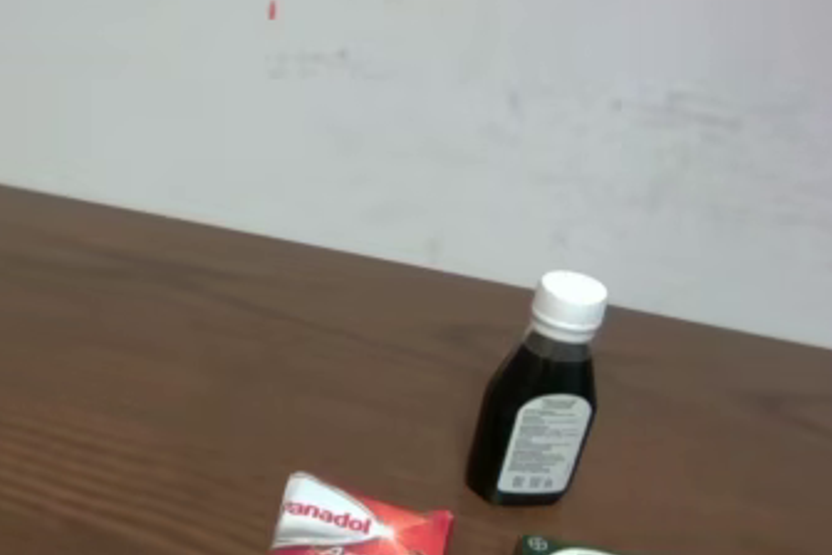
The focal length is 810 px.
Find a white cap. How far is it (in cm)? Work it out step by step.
Position in the image: (570, 293)
Opposite edges: (560, 340), (577, 273)
Size in pixels = √((577 - 560)² + (340 - 273)²) = 69 px
True size ≈ 3.0 cm
Depth = focal length × true size / size in pixels = 810 × 3.0 / 69 = 35.2 cm
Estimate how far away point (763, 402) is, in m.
0.499
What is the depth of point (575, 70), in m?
0.525
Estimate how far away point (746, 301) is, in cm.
57.0
